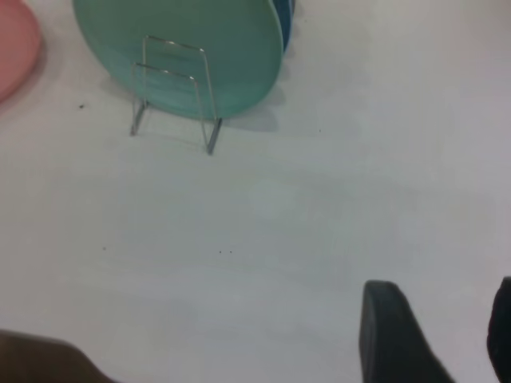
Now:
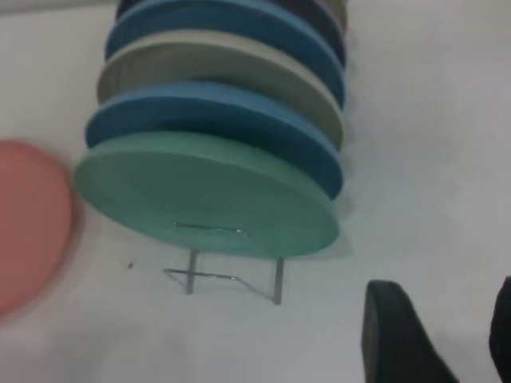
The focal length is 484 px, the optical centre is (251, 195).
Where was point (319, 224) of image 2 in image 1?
[267, 60]
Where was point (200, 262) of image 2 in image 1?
[147, 114]
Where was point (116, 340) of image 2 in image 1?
[56, 158]
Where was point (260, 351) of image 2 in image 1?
[189, 184]
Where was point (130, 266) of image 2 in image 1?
[82, 106]
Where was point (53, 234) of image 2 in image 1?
[12, 69]
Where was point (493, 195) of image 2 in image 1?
[390, 112]
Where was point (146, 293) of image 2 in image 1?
[93, 128]
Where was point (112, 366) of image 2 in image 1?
[48, 176]
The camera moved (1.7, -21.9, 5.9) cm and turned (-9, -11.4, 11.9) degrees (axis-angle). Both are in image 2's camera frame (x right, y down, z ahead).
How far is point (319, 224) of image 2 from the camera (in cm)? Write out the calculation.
In image 1: (267, 60)
Lens distortion: small
Corrected for the turn = (267, 60) rotated by (9, 11.4, -11.9) degrees = (329, -41)
Shift in y = -41 − 224 = -265 px
Pixels from centre = -41 − 195 = -236 px
Depth = (focal length × move down − pixels from centre × move ahead) ÷ shift = (484 × (-21.9) − (-236) × 5.9) ÷ (-265) = (-10599.6 − (-1392.4)) ÷ (-265) = -9207.2 ÷ (-265) = 34.7 cm
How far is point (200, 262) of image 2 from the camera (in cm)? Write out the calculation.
In image 1: (147, 114)
Lens distortion: small
Corrected for the turn = (147, 114) rotated by (9, 11.4, -11.9) degrees = (220, 50)
Shift in y = 50 − 262 = -212 px
Pixels from centre = 50 − 195 = -145 px
Depth = (focal length × move down − pixels from centre × move ahead) ÷ shift = (484 × (-21.9) − (-145) × 5.9) ÷ (-212) = (-10599.6 − (-855.5)) ÷ (-212) = -9744.1 ÷ (-212) = 46.0 cm
